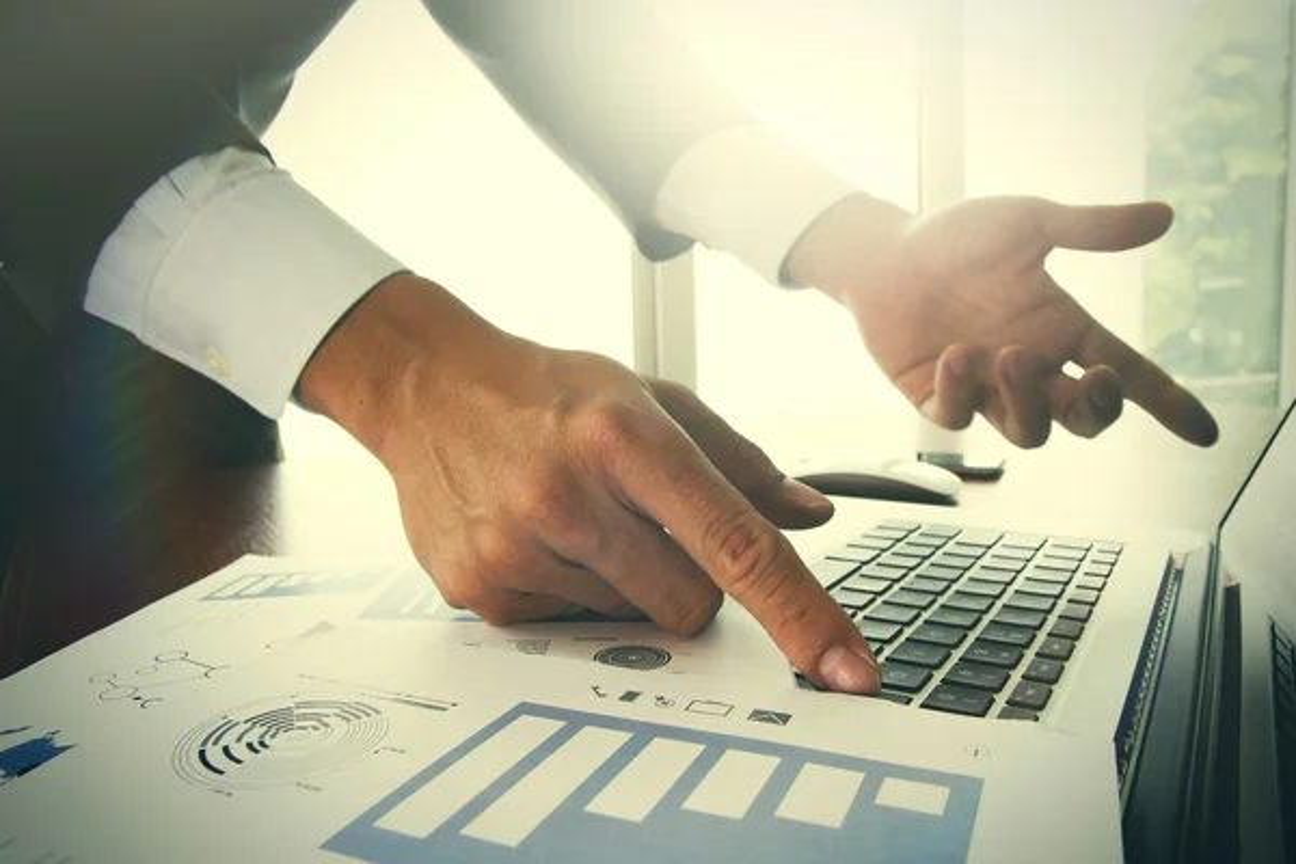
The computer mouse is at a depth of 69.4 cm.
The laptop keyboard seen at (970, 612) and the computer mouse seen at (882, 480) sit about 27.9 cm from each other.
The depth of the laptop keyboard is 41.8 cm.
